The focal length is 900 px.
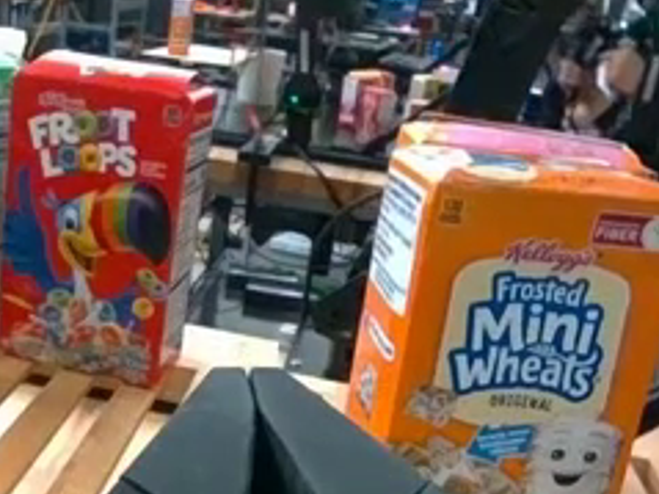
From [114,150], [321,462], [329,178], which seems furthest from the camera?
[329,178]

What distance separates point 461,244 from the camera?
9.71 inches

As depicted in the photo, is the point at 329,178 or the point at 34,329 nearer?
the point at 34,329

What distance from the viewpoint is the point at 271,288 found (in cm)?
270.0

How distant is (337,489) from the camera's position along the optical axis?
0.244ft

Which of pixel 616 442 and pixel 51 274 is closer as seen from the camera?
pixel 616 442

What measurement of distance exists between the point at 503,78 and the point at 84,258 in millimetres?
344

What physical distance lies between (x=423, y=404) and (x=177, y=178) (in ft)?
0.446

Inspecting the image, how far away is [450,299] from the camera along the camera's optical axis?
250mm

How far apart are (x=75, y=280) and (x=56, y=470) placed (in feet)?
0.280

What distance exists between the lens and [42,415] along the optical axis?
0.324 metres

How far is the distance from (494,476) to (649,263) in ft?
0.238

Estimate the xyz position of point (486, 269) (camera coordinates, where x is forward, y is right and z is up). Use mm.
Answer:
(250, 41, -6)

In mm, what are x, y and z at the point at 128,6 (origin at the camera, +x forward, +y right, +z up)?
(4756, -1097, 1303)

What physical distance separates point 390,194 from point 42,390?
0.165m

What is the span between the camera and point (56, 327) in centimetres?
35.8

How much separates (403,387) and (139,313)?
0.453 ft

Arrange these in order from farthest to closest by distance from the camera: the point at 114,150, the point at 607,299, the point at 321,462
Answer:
the point at 114,150 > the point at 607,299 > the point at 321,462

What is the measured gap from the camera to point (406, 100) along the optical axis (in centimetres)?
209.7

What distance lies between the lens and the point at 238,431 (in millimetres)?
85

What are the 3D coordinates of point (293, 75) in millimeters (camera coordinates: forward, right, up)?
(1869, -81, 353)

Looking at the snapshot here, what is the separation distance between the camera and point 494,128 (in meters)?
0.299
